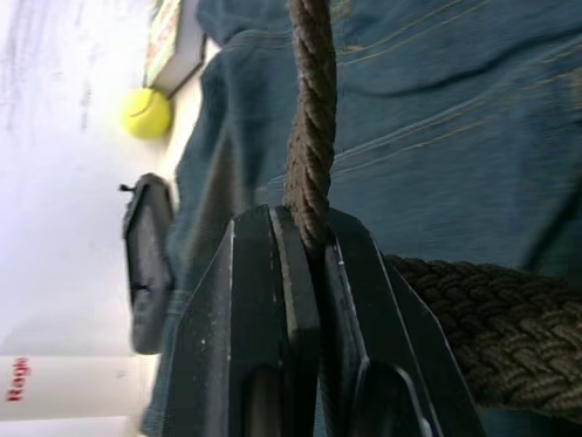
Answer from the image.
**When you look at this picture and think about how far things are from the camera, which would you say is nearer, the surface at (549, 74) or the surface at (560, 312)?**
surface at (560, 312)

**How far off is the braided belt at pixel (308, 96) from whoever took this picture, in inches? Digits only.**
2.9

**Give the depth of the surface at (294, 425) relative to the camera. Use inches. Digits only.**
2.6

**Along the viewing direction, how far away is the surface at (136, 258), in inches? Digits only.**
19.4

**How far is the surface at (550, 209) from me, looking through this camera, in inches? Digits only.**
4.9

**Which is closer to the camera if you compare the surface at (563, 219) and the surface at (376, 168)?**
surface at (563, 219)

